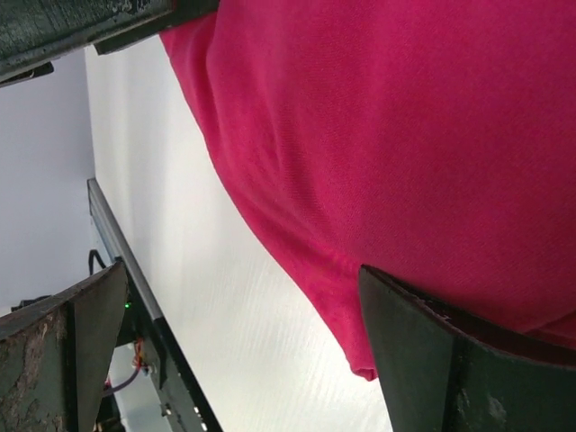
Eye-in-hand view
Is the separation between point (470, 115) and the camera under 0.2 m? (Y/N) Y
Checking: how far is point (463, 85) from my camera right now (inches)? Roughly 3.7 in.
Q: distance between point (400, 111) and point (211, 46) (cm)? 10.5 cm or so.
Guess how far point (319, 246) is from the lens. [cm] 15.8 cm, roughly.
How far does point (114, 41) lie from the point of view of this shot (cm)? Roughly 19.8 cm.
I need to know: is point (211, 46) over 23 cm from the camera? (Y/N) N
